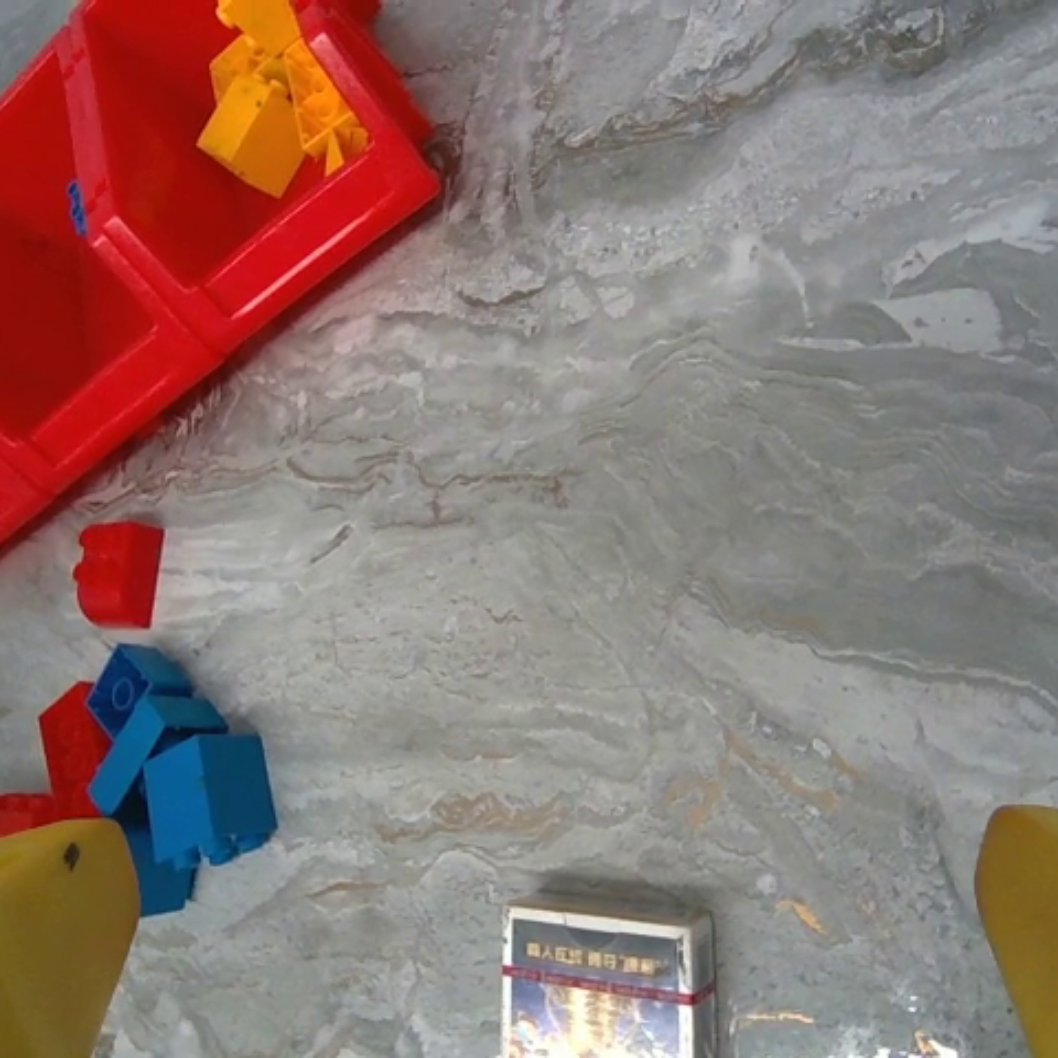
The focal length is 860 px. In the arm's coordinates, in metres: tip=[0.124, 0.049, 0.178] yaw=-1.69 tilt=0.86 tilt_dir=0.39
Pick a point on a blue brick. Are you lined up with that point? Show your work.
Blue brick: pixel (208, 783)
Spot straight below the gripper: (860, 803)
Gap right in the image ≈ -0.224 m
Gap up in the image ≈ 0.009 m
Image right, in the arm's axes = (cos(yaw), sin(yaw)) = (cos(-1.69), sin(-1.69)) = (-0.119, -0.993)
Image up, in the arm's axes = (-sin(yaw), cos(yaw)) = (0.993, -0.119)
Move = gap right × image right + gap up × image up = -0.224 × (-0.119, -0.993) + 0.009 × (0.993, -0.119) = (0.036, 0.221) m
Target = tip + move = (0.124, 0.049) + (0.036, 0.221) = (0.160, 0.270) m
Length of the move = √(0.036² + 0.221²) = 0.224 m
Lined up (within 0.02 m)? 0.224 ≥ 0.02, so no
